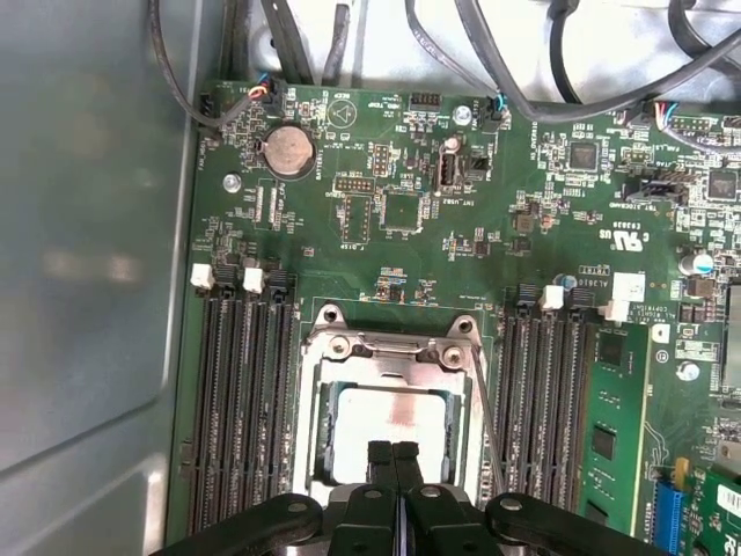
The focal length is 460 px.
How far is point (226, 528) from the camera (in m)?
0.096
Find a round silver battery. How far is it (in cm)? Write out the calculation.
Position in the image: (288, 151)
Edges: (277, 128), (301, 177)
Span in the image = √((301 - 277)² + (177 - 128)²) = 55 px
Actual span ≈ 2.2 cm
Distance = focal length · actual span / span in the image = 460 · 2.2 / 55 = 18.4 cm
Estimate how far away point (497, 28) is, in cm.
20.4
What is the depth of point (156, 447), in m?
0.184
